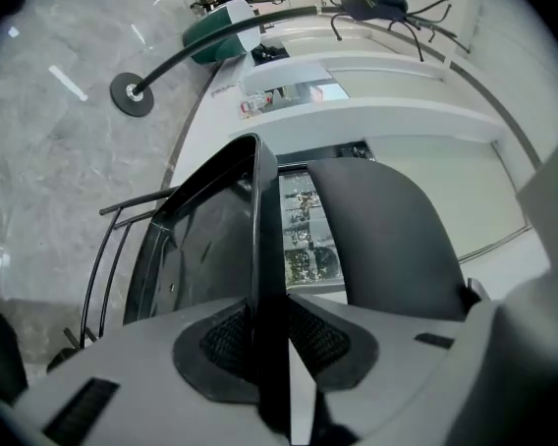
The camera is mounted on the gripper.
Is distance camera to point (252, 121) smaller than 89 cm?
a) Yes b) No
a) Yes
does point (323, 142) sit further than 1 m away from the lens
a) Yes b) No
b) No
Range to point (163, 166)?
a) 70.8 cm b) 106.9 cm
a) 70.8 cm
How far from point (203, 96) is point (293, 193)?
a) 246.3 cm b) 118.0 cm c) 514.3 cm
b) 118.0 cm
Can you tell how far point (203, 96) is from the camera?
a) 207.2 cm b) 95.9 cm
b) 95.9 cm
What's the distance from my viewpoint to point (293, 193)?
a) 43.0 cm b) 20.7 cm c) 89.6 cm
c) 89.6 cm
